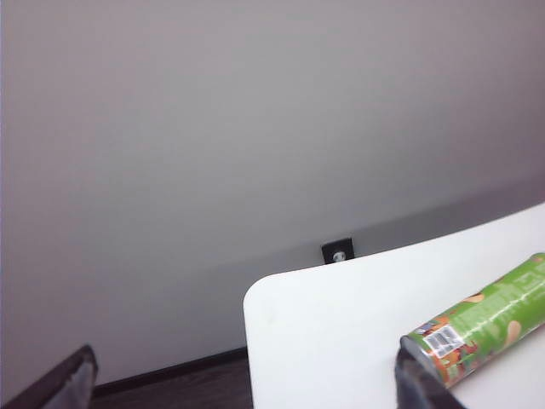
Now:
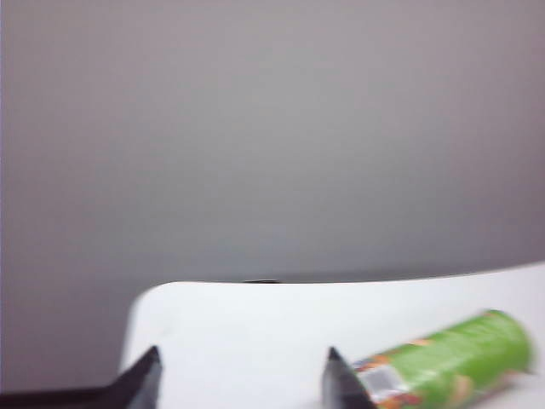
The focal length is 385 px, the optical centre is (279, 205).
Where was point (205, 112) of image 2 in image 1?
[249, 117]
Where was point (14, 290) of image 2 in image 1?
[143, 293]
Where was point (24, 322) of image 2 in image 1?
[157, 314]
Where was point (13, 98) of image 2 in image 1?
[97, 153]
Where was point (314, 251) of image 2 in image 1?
[378, 205]
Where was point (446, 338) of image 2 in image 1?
[498, 291]
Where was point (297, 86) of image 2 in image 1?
[325, 68]
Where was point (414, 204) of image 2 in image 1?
[466, 139]
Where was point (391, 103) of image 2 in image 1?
[420, 54]
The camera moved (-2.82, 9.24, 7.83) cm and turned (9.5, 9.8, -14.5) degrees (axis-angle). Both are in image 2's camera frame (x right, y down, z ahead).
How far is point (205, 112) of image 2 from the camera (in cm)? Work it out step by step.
Match in image 1: (249, 117)
Lens distortion: small
With the camera's turn undone = (249, 117) rotated by (-9.5, -9.8, 14.5) degrees = (199, 168)
Disparity in y = 168 - 112 = 56 px
Pixels from centre = 168 - 205 = -37 px
Depth = (focal length * move down - pixels from centre * move ahead) / disparity = (385 * 9.24 - (-37) * 7.83) / 56 = (3557.4 - (-289.71)) / 56 = 3847.11 / 56 = 68.7 cm
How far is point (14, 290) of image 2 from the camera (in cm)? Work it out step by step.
Match in image 1: (143, 293)
Lens distortion: small
With the camera's turn undone = (143, 293) rotated by (-9.5, -9.8, 14.5) degrees = (25, 322)
Disparity in y = 322 - 290 = 32 px
Pixels from centre = 322 - 205 = 117 px
Depth = (focal length * move down - pixels from centre * move ahead) / disparity = (385 * 9.24 - 117 * 7.83) / 32 = (3557.4 - 916.11) / 32 = 2641.29 / 32 = 82.5 cm
